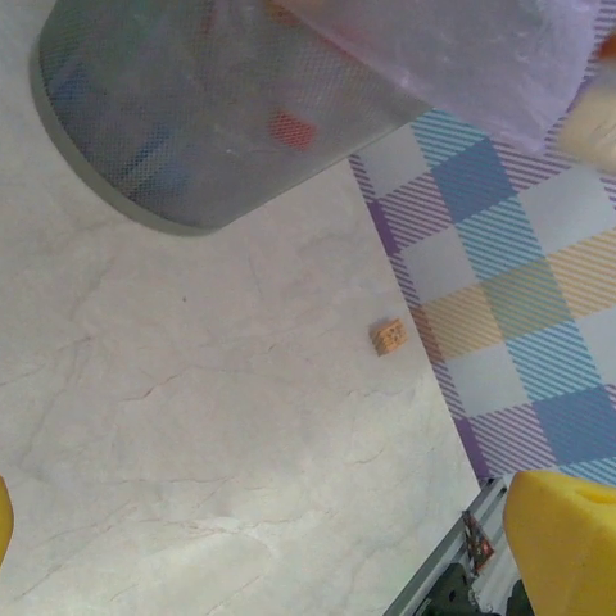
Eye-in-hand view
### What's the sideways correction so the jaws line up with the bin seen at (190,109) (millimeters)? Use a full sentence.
The left/right displacement of the bin relative to the tool tip is 37mm left.

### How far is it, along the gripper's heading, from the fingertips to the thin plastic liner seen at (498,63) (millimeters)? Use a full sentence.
To be level with the thin plastic liner seen at (498,63), the gripper must still advance 188mm.

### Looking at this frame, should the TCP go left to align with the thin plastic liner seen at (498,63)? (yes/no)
no

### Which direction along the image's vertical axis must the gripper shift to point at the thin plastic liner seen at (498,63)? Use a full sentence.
To line up on the thin plastic liner seen at (498,63), the camera view shows the gripper should go up.

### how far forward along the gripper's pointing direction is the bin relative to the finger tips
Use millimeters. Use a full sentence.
The forward distance from the fingertips along the tool axis to the bin is 253mm.

